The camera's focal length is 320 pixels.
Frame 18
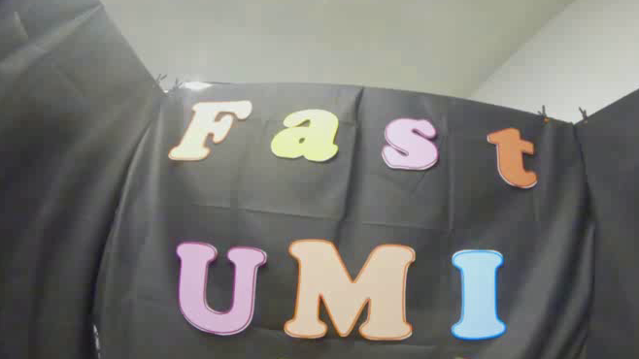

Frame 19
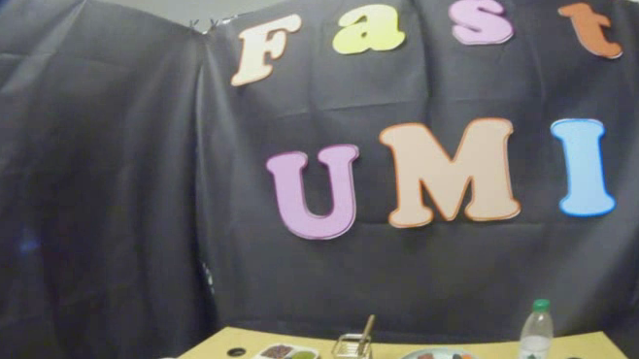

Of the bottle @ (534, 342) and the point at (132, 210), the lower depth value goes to the bottle @ (534, 342).
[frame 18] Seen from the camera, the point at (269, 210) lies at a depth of 961 millimeters.
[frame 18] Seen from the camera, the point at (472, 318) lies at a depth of 707 millimeters.
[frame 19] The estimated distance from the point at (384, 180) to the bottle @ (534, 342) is 591 millimeters.
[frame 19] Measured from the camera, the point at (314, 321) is 940 millimeters away.
